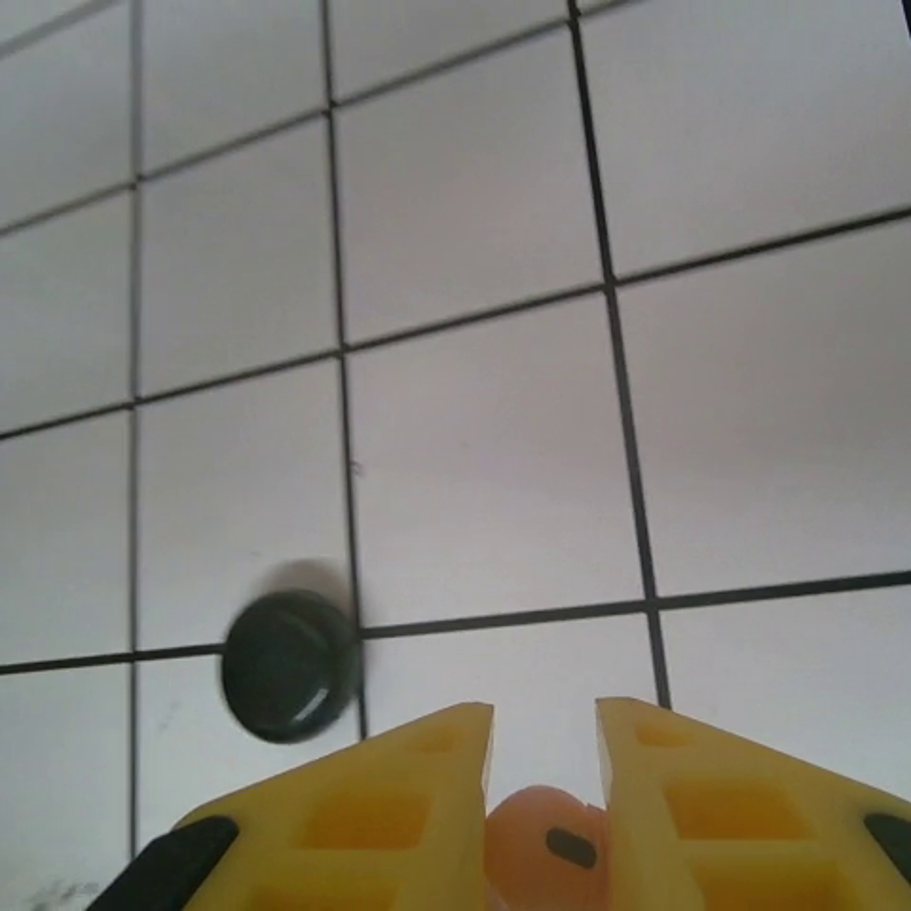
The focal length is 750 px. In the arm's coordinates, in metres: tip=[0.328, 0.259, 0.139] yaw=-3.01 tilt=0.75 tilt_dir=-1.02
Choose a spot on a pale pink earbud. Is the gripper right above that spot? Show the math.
Pale pink earbud: pixel (555, 855)
Going straight down, the gripper lands at: (710, 672)
Gap right in the image: about 0.004 m
Gap up in the image: about -0.011 m
Image right, in the arm's axes = (cos(yaw), sin(yaw)) = (cos(-3.01), sin(-3.01)) = (-0.991, -0.131)
Image up, in the arm's axes = (-sin(yaw), cos(yaw)) = (0.131, -0.991)
Move = gap right * image right + gap up * image up = 0.004 * (-0.991, -0.131) + (-0.011) * (0.131, -0.991) = (-0.005, 0.010) m
Goal = tip + move = (0.328, 0.259) + (-0.005, 0.010) = (0.323, 0.269) m
Length of the move = sqrt((-0.005)^2 + 0.010^2) = 0.011 m
Lined up (within 0.02 m)? 0.011 < 0.02, so yes
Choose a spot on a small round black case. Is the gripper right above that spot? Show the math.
Small round black case: pixel (291, 665)
Going straight down, the gripper lands at: (710, 672)
Gap right in the image: about -0.130 m
Gap up in the image: about 0.003 m
Image right, in the arm's axes = (cos(yaw), sin(yaw)) = (cos(-3.01), sin(-3.01)) = (-0.991, -0.131)
Image up, in the arm's axes = (-sin(yaw), cos(yaw)) = (0.131, -0.991)
Move = gap right * image right + gap up * image up = -0.130 * (-0.991, -0.131) + 0.003 * (0.131, -0.991) = (0.129, 0.014) m
Goal = tip + move = (0.328, 0.259) + (0.129, 0.014) = (0.457, 0.273) m
Length of the move = sqrt(0.129^2 + 0.014^2) = 0.130 m
Lined up (within 0.02 m)? 0.130 >= 0.02, so no
